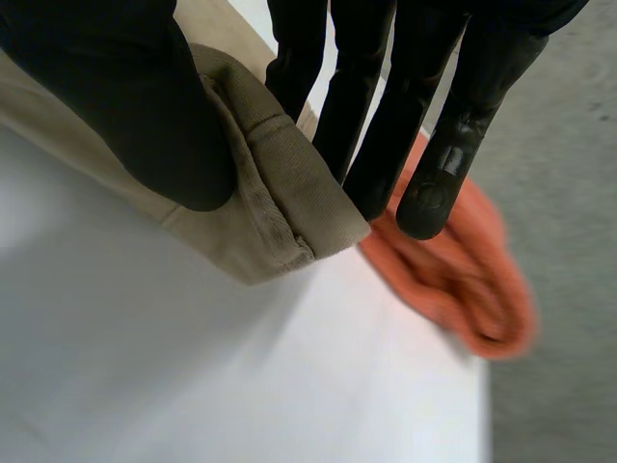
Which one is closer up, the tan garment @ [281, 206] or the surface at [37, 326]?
tan garment @ [281, 206]

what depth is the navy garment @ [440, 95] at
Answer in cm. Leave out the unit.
Not in the image.

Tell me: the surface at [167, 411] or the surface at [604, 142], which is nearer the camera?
surface at [167, 411]

